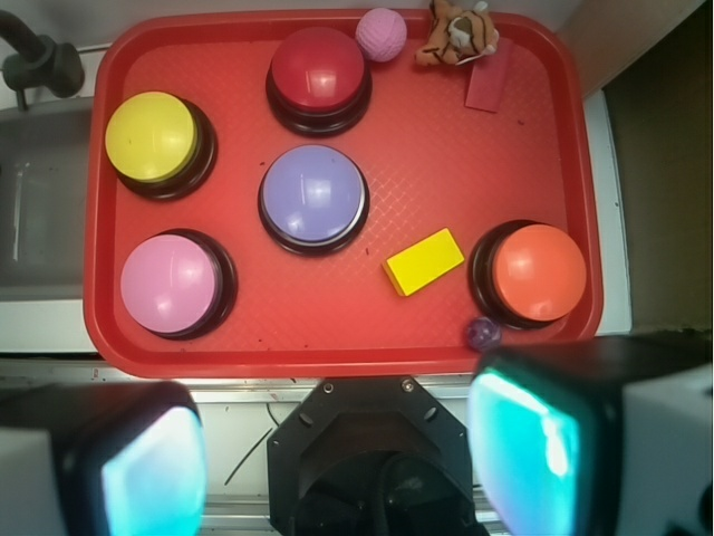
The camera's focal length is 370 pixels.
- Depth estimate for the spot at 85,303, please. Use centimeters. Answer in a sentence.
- Along the camera's viewing axis, the spot at 85,303 is 28.1 centimeters out.
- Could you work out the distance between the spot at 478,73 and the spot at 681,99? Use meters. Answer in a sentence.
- As the crow flies, the spot at 478,73 to the spot at 681,99 is 0.157 meters.
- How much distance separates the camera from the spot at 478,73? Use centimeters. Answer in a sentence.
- Measured from the camera, the spot at 478,73 is 30.3 centimeters away.
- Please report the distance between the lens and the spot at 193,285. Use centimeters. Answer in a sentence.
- From where the picture was taken, the spot at 193,285 is about 26.3 centimeters away.
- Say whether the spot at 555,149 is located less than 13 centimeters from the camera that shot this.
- no
